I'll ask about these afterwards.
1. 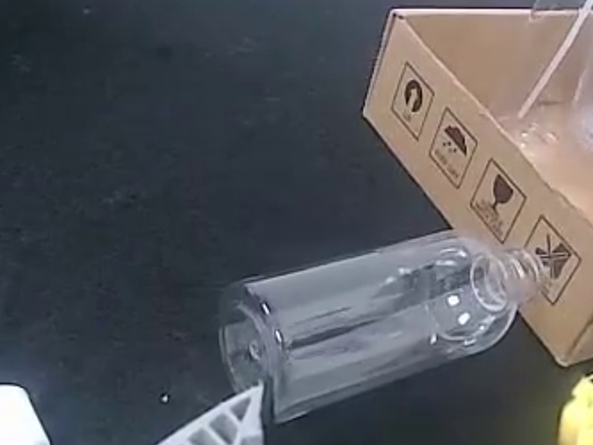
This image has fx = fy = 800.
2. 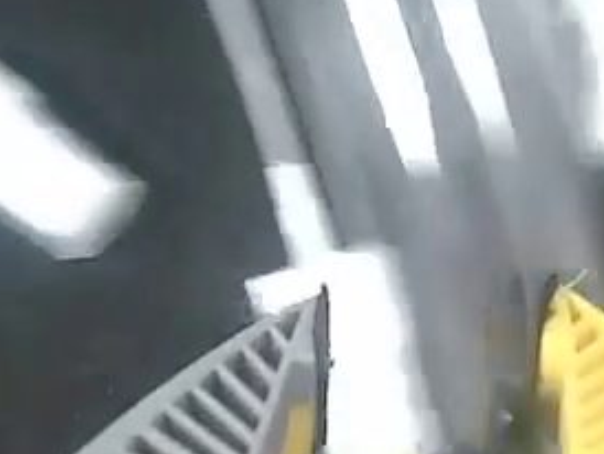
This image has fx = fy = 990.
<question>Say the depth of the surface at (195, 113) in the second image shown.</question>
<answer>23.2 centimeters</answer>
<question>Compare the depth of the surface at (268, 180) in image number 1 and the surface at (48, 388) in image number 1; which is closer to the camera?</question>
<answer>The surface at (48, 388) in image number 1</answer>
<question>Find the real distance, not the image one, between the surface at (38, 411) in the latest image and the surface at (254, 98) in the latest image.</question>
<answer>8.6 centimeters</answer>
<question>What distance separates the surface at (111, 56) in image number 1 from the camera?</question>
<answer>37.2 centimeters</answer>
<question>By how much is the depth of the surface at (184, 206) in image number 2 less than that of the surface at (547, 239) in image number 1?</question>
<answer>3.9 centimeters</answer>
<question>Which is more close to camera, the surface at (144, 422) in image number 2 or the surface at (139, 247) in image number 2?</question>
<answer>The surface at (144, 422) in image number 2</answer>
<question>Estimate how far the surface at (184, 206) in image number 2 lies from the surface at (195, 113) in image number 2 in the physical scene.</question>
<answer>2.1 centimeters</answer>
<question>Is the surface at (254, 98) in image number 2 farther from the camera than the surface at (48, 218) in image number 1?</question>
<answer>No</answer>
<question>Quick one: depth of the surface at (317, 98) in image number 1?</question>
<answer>38.1 centimeters</answer>
